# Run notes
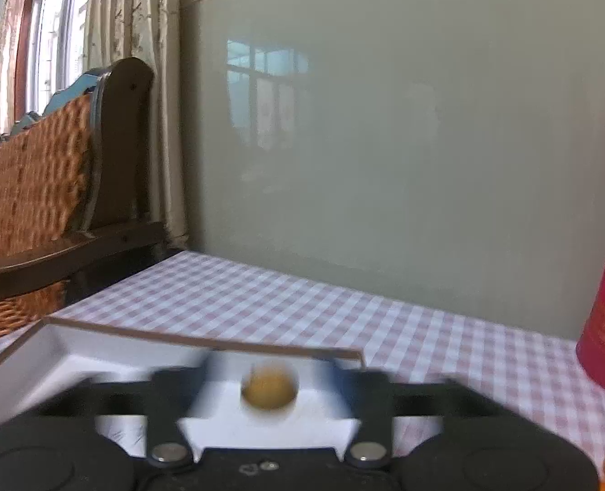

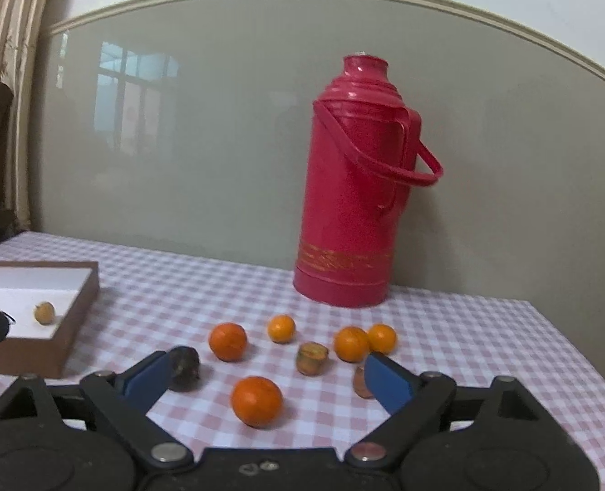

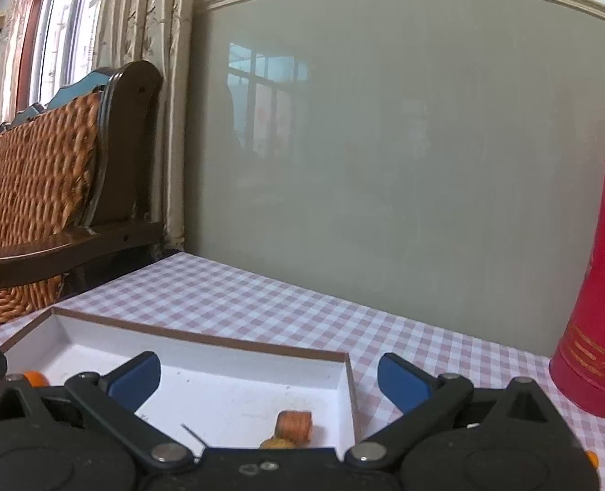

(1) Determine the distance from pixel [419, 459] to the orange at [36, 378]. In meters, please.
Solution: 0.299 m
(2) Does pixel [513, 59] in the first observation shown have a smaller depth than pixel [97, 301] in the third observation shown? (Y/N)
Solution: Y
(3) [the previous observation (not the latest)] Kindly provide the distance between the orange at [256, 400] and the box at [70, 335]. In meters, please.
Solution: 0.216 m
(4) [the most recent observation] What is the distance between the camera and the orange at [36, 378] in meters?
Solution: 0.204 m
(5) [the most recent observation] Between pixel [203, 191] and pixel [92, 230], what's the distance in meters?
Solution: 0.241 m
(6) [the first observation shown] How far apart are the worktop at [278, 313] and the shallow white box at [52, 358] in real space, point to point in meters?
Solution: 0.281 m
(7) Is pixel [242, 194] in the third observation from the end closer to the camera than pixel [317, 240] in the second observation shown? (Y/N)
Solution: N
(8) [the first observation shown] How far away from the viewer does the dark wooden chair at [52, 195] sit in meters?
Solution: 0.556 m
